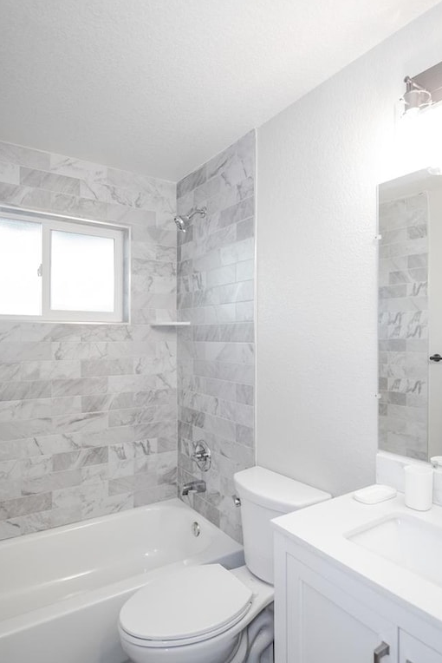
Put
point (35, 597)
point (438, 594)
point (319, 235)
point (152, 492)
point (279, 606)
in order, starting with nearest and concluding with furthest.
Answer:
1. point (438, 594)
2. point (279, 606)
3. point (319, 235)
4. point (35, 597)
5. point (152, 492)

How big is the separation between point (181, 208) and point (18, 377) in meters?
1.47

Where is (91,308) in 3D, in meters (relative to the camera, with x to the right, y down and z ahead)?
(-0.83, -0.15, 2.68)

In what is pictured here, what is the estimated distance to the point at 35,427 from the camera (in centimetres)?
237

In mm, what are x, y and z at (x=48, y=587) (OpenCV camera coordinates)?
(-935, 1387, 2257)

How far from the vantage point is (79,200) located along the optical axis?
254 cm

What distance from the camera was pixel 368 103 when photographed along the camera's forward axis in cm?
154

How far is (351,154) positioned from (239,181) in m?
0.78

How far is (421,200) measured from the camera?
1367 mm

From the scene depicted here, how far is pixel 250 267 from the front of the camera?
2171 mm

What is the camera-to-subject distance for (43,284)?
98.4 inches

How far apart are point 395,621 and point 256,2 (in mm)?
1758

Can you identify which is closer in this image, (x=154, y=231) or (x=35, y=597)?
(x=35, y=597)

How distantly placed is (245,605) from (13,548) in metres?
1.41

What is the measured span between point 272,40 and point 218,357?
1517 mm

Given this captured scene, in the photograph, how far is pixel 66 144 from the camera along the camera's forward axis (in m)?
2.33

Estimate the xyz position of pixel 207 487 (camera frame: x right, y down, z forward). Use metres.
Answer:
(-0.08, 0.94, 2.50)

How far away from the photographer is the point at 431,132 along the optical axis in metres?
1.34

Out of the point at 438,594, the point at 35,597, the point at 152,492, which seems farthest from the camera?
the point at 152,492

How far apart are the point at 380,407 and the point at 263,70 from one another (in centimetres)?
139

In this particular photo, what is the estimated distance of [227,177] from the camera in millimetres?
2367

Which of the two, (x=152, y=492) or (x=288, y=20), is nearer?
(x=288, y=20)

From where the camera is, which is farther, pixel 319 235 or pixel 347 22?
pixel 319 235
